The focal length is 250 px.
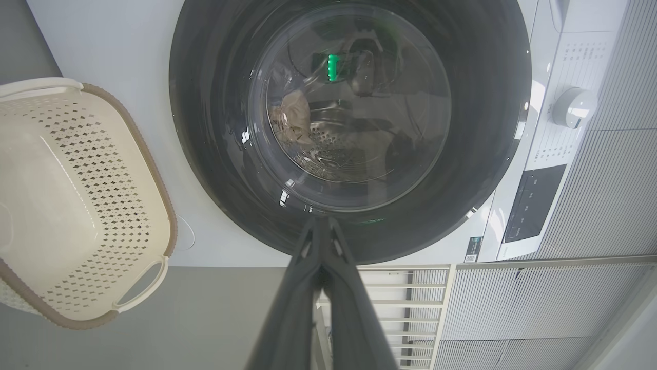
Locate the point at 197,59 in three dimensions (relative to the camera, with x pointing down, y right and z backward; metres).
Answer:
(-0.148, -0.161, -0.304)

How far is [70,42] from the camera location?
340 millimetres

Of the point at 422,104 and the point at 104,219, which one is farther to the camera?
the point at 104,219

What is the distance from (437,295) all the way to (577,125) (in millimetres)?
1282

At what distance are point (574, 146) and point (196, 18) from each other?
1.772ft

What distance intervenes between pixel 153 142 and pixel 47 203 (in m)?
0.18

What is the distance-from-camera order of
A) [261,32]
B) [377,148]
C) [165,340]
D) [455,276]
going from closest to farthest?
[261,32] < [377,148] < [165,340] < [455,276]

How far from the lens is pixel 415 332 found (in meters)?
1.51

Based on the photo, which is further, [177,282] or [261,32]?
[177,282]

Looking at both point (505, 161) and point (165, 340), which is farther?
point (165, 340)

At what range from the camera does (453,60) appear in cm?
30.0

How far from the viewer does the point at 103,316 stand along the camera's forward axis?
0.30 m

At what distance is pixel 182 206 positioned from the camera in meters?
0.46

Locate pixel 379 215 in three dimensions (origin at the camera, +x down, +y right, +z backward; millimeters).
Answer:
(58, 82, -400)

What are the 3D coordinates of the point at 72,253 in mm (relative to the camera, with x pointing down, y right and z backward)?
(119, -409, -382)

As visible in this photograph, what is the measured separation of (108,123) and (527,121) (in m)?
0.60

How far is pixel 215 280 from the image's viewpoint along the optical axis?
0.74 m

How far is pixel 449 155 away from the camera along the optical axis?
34.7cm

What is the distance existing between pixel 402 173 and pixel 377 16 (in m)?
0.21

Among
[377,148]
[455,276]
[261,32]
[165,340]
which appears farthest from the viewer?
[455,276]

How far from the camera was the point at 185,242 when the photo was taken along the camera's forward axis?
50.3 centimetres

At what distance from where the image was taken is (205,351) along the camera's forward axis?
68.0cm

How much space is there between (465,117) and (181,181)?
45.3 centimetres
